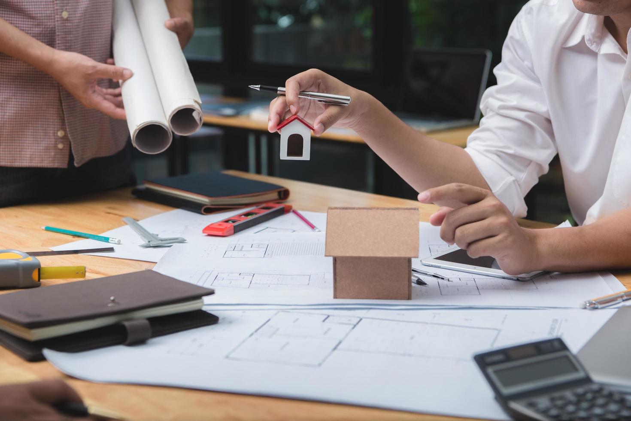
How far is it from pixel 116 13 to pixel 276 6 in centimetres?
307

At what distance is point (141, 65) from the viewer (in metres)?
1.33

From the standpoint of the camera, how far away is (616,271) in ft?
3.41

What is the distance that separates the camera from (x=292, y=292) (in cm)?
94

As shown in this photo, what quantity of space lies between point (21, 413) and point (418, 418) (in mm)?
369

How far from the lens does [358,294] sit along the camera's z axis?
91 cm

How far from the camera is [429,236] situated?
4.05 feet

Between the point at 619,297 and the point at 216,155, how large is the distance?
176 inches

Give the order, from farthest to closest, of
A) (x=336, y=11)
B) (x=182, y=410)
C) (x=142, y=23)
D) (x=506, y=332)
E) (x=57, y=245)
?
(x=336, y=11) > (x=142, y=23) > (x=57, y=245) > (x=506, y=332) > (x=182, y=410)

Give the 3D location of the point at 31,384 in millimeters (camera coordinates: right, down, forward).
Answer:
(-273, 167, 615)

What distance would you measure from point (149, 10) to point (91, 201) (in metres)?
0.46

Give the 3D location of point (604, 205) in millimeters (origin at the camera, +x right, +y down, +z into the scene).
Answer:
(545, -9, 1208)

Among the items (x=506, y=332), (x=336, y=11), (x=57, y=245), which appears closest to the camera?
(x=506, y=332)

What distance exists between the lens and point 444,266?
106 centimetres

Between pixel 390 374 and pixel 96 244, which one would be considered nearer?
pixel 390 374

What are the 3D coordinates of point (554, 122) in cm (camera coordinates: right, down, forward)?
(50, -18, 134)

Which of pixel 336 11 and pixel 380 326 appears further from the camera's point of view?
pixel 336 11

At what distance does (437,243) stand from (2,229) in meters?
0.85

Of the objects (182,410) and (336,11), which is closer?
(182,410)

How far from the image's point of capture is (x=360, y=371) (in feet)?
2.30

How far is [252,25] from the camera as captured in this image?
4.50 metres

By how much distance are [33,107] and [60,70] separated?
156 mm

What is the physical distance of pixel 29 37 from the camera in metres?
1.29
